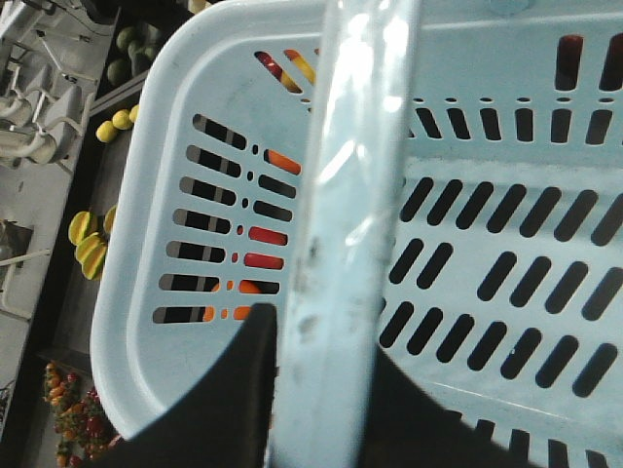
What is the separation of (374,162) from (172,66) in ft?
0.54

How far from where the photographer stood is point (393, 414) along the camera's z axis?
0.07 metres

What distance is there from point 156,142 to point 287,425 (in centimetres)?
17.0

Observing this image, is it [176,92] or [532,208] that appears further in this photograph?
[532,208]

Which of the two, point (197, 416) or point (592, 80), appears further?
point (592, 80)

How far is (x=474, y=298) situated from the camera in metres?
0.29

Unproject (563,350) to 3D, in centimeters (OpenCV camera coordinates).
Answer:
(14.1, 7.4, 26.3)

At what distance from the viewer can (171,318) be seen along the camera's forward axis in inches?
10.33

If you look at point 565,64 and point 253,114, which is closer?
point 565,64

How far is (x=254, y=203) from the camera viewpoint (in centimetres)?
31.2

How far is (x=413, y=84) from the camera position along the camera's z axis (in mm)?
80

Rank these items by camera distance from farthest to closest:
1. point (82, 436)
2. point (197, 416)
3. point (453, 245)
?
point (82, 436) > point (453, 245) > point (197, 416)

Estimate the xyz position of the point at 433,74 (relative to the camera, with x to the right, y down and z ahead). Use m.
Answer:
(0.059, -0.061, 0.215)

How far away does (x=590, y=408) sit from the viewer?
0.25 metres

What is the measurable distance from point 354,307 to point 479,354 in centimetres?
24.0

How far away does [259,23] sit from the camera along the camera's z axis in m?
0.21

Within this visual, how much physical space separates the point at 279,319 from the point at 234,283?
7.3cm

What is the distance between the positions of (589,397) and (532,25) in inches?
7.61

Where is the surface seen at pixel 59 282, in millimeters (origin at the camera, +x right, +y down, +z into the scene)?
(-696, 200, 1406)

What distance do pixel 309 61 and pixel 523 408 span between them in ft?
0.71

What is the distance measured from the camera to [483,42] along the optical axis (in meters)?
0.18

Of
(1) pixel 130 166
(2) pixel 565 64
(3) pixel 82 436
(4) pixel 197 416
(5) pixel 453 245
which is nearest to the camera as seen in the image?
(4) pixel 197 416

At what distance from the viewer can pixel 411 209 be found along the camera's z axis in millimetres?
320
